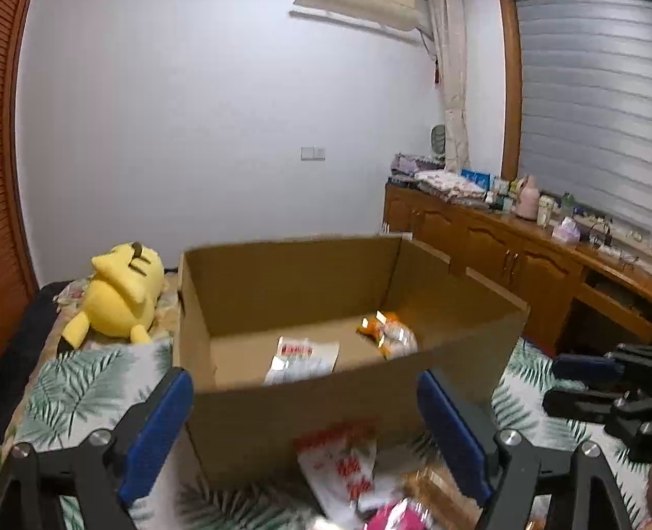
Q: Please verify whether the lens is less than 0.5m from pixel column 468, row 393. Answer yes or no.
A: Yes.
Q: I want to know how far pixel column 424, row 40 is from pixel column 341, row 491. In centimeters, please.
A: I'd say 280.1cm.
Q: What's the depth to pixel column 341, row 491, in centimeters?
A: 19.2cm or so.
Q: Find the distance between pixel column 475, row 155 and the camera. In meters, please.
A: The camera is 1.957m from pixel column 475, row 155.
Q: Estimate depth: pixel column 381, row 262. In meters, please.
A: Depth: 0.460m.
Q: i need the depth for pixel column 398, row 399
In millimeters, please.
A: 218mm.
